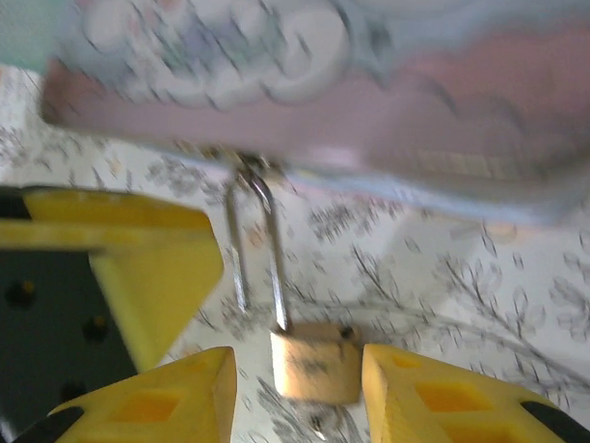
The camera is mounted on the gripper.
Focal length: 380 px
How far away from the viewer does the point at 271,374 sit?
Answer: 6.1 inches
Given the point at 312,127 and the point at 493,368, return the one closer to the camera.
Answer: The point at 312,127
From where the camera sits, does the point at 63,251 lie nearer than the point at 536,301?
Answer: Yep
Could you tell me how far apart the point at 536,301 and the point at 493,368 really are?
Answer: 0.9 inches
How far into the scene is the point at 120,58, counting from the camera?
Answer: 4.4 inches
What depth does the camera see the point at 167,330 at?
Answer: 4.1 inches
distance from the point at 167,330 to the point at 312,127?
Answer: 2.7 inches
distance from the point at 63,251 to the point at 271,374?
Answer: 3.9 inches
